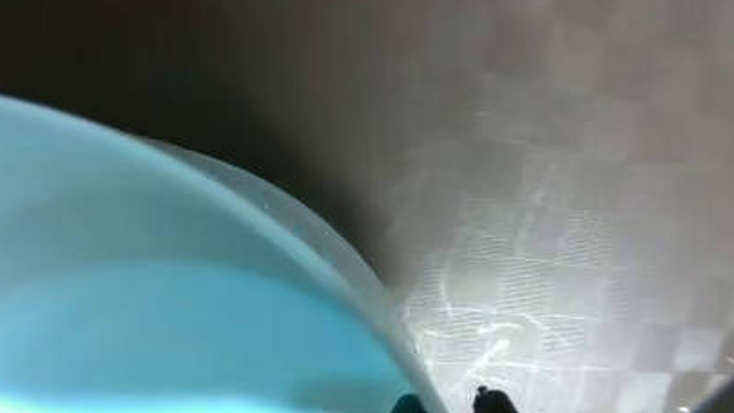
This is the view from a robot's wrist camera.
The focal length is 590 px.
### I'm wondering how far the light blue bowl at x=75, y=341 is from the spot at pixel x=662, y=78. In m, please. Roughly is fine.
Somewhere around 0.13m.

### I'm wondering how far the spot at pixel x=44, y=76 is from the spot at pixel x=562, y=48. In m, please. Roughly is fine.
Somewhere around 0.09m.

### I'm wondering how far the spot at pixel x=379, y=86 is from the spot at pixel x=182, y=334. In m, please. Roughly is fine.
Somewhere around 0.06m.

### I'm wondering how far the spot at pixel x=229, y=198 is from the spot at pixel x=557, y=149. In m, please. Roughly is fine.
Somewhere around 0.07m.

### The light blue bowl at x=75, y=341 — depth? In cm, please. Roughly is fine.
The camera is 12cm from the light blue bowl at x=75, y=341.

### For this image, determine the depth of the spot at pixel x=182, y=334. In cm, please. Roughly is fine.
Looks like 12cm.

